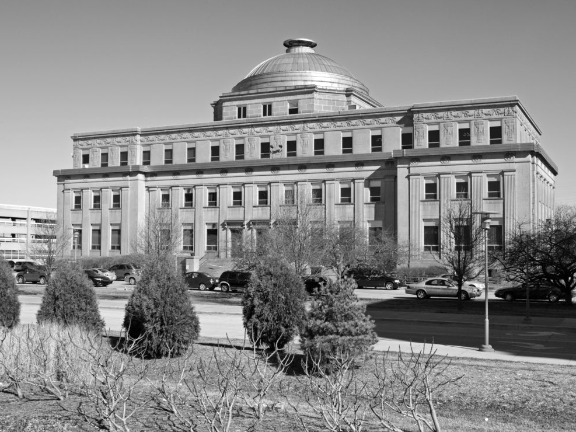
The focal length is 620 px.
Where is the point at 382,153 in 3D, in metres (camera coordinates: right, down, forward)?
(9.56, -6.28, 63.13)

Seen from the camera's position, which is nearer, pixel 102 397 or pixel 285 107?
pixel 102 397

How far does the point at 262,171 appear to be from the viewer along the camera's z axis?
68124mm

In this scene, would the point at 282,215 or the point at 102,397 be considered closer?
the point at 102,397

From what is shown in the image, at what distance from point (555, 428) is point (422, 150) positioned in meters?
52.0

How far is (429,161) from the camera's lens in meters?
60.6

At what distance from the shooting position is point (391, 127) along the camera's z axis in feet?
211

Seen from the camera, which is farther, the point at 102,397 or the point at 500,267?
the point at 500,267

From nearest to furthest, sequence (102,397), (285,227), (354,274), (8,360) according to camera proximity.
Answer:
(102,397) < (8,360) < (285,227) < (354,274)

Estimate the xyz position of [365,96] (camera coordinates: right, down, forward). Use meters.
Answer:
(9.21, -14.24, 74.13)

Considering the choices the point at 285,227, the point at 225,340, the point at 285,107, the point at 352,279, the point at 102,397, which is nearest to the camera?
the point at 102,397

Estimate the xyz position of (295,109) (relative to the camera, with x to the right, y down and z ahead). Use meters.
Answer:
(0.86, -12.09, 70.88)

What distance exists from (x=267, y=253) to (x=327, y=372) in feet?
88.9

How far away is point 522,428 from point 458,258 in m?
22.6

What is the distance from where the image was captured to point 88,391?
982 cm

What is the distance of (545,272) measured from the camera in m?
34.0

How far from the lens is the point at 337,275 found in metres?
14.7

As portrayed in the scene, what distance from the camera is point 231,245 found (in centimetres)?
6475

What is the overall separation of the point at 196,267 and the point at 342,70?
1186 inches

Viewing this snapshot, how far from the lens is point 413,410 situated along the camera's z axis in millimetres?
7259

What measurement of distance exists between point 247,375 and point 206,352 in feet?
9.31

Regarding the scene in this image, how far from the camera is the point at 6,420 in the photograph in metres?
9.30

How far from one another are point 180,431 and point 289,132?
200 feet
